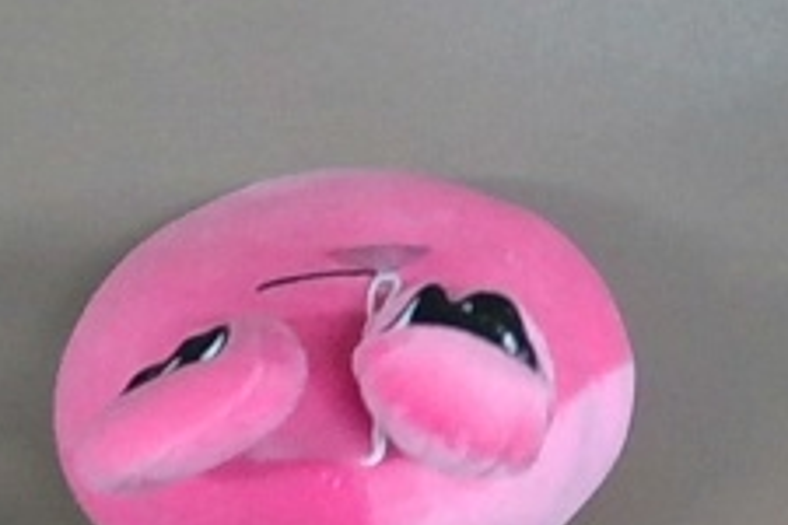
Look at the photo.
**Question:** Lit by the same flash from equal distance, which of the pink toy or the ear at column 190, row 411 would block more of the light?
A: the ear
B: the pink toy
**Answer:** B: the pink toy

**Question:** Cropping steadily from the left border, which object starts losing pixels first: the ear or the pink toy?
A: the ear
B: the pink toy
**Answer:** A: the ear

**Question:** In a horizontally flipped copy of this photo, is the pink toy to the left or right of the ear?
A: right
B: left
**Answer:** B: left

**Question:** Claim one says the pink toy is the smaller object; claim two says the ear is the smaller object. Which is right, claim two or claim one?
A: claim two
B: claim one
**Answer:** A: claim two

